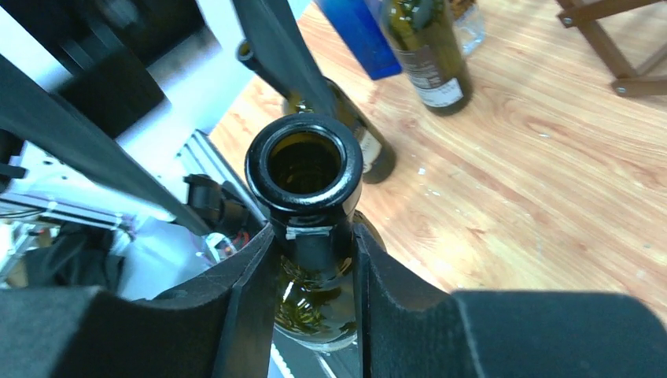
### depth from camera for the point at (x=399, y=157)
Estimated at 20.6 inches.

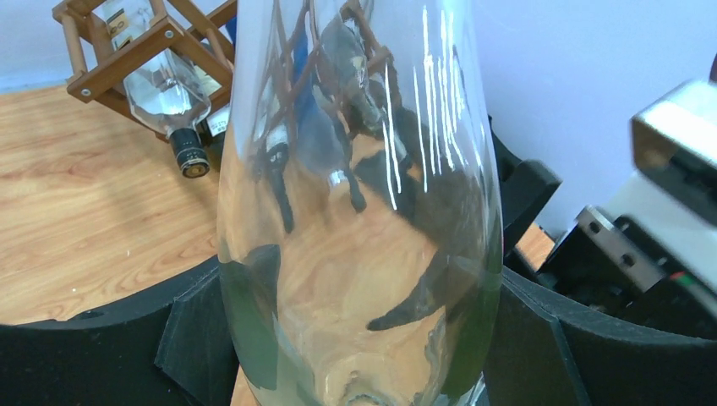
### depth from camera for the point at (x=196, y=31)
Estimated at 18.9 inches.

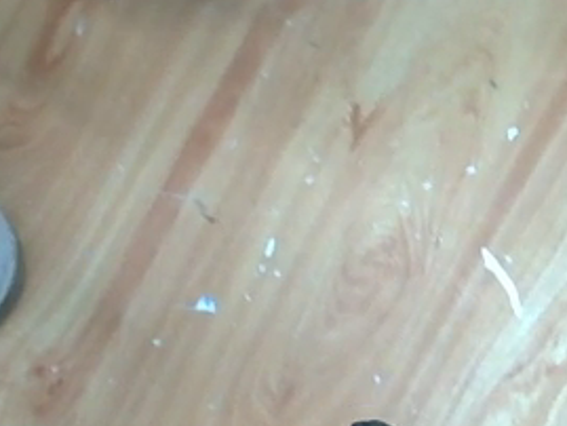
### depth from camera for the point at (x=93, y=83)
Estimated at 18.3 inches.

